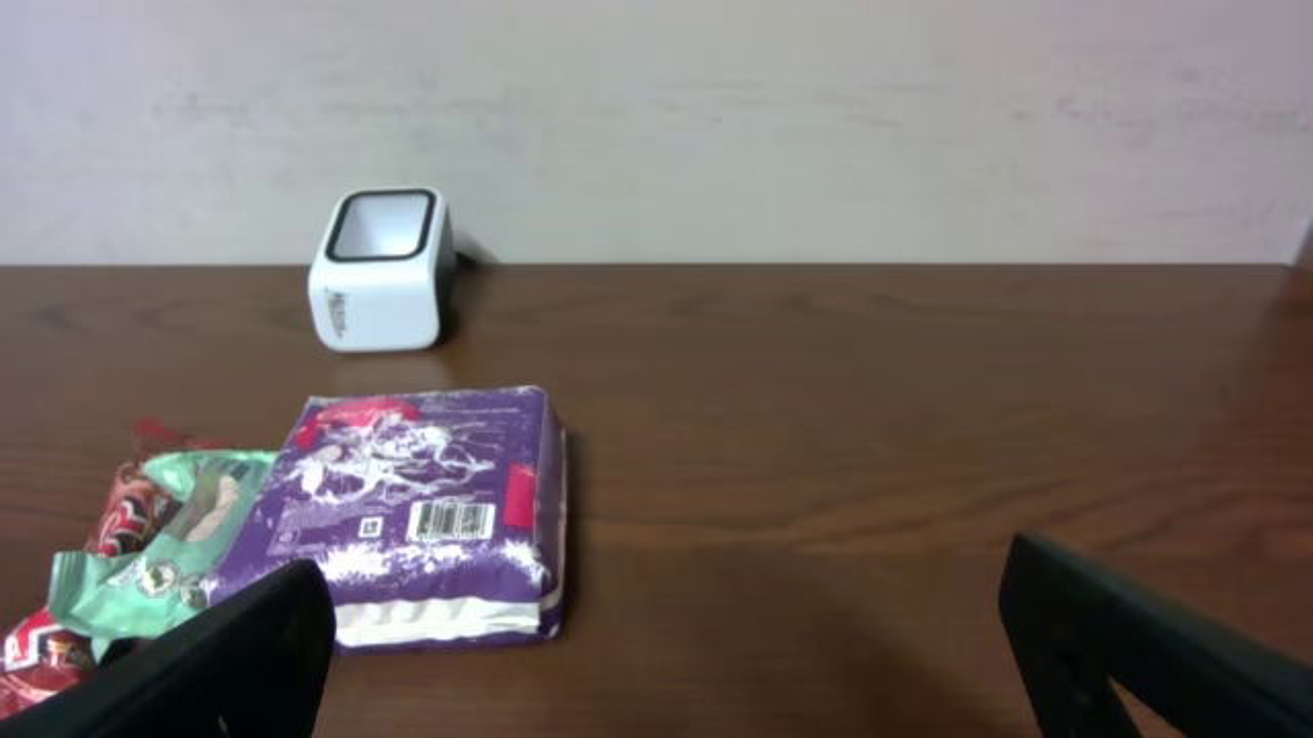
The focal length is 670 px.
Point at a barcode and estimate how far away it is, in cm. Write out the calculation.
Location: (444, 521)
Endpoints: (411, 520), (493, 520)
Apparent size = 493 - 411 = 82 px
Actual size ≈ 3.1 cm
Depth = focal length · actual size / apparent size = 670 · 3.1 / 82 = 25.3 cm
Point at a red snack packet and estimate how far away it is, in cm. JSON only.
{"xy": [48, 663], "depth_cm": 23.7}
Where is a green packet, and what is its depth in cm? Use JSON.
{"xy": [126, 595], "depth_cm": 24.8}
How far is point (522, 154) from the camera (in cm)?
56.5
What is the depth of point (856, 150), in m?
0.552
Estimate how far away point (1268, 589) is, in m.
0.287
